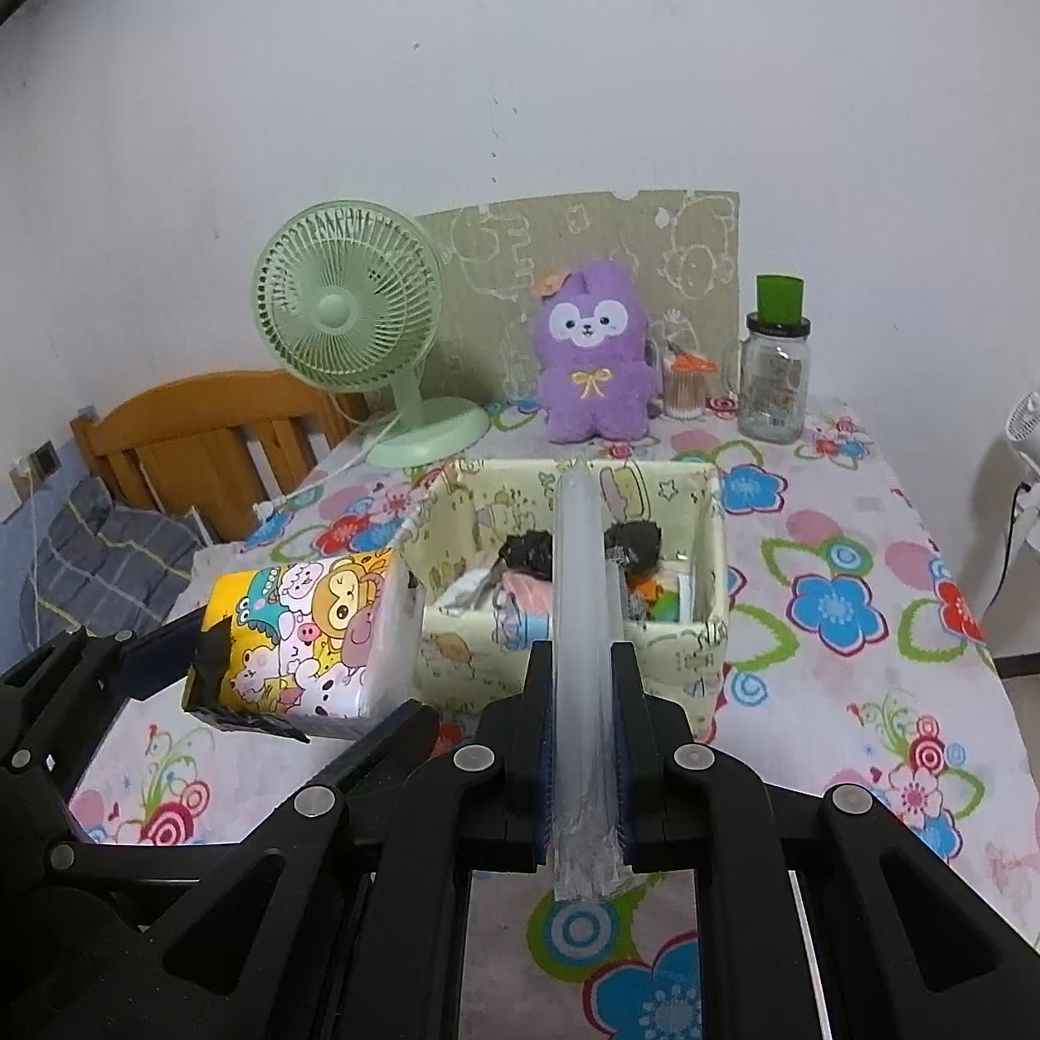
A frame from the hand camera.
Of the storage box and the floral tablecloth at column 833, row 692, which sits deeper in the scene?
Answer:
the floral tablecloth
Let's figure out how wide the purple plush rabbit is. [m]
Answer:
approx. 0.129 m
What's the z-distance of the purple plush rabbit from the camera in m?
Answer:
approx. 0.547 m
